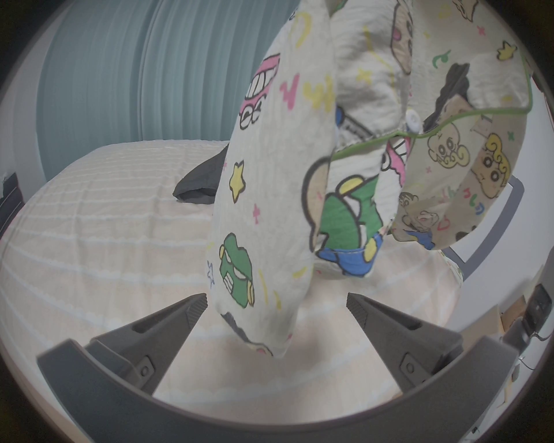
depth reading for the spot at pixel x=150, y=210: 286 mm.
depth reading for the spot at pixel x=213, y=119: 1150 mm.
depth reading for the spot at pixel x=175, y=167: 502 mm.
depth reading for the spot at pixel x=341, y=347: 158 mm.
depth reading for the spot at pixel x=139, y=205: 291 mm.
